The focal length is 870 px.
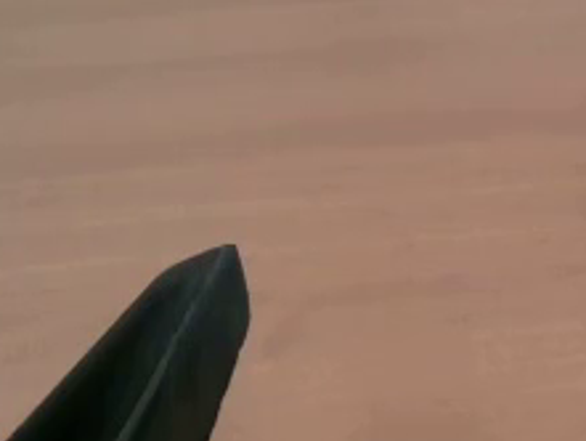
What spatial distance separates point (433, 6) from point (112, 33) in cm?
21.6

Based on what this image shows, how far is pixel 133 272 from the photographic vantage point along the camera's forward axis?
1.412 ft

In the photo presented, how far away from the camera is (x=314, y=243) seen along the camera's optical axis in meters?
0.424

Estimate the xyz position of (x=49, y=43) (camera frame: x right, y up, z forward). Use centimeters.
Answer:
(-15.3, 11.4, 63.6)

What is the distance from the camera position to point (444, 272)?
0.393 meters

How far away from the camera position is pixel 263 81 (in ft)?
1.828

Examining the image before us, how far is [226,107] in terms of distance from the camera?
0.537 metres

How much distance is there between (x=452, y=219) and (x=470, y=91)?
0.404ft

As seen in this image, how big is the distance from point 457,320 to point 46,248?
208mm

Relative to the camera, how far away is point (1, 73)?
61.0 centimetres

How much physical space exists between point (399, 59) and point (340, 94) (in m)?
0.053

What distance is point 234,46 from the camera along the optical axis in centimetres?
59.7

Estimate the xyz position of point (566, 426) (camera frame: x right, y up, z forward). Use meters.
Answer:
(0.104, -0.078, 0.311)

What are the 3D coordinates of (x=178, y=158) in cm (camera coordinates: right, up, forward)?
(-5.7, 3.3, 50.1)

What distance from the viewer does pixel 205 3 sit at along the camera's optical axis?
2.158 feet

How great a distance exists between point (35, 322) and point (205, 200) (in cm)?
10.2

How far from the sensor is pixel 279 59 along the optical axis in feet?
1.891

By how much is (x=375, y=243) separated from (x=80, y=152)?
189mm

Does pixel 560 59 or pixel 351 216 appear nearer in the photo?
pixel 351 216
